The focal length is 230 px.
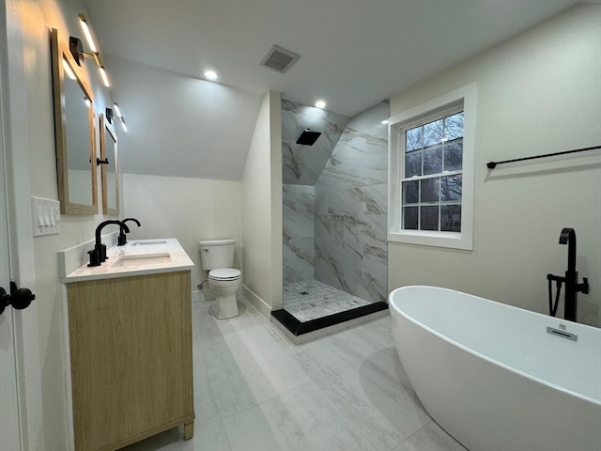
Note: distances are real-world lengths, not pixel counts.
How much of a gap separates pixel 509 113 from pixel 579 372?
5.71 feet

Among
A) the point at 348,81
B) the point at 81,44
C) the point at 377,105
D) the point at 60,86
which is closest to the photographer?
the point at 60,86

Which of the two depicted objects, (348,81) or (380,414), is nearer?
(380,414)

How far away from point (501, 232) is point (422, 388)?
1348 millimetres

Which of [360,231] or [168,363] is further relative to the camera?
[360,231]

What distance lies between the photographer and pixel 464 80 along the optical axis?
6.57 feet

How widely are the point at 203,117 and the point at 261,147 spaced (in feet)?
2.32

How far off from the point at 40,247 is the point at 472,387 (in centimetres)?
192

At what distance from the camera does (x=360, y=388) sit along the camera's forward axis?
157 cm

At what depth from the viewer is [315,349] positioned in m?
2.02

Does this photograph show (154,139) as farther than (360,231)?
No

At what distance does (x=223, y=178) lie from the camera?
10.4 feet

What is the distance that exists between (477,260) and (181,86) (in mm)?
3197

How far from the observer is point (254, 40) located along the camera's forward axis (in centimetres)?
176

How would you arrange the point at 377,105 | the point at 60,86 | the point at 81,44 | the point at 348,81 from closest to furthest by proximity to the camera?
the point at 60,86 → the point at 81,44 → the point at 348,81 → the point at 377,105

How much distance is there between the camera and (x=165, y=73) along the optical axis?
2168mm

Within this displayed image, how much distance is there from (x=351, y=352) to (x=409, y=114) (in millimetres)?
2427

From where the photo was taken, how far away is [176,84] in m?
2.25

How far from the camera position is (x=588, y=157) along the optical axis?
1.43m

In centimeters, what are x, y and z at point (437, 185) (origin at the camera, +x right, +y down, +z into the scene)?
(141, -41, 236)

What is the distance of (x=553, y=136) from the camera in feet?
5.13

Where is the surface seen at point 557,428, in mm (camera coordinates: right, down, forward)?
(952, 753, 847)

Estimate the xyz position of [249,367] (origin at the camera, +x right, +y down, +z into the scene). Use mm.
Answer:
(-402, 1117, 1794)
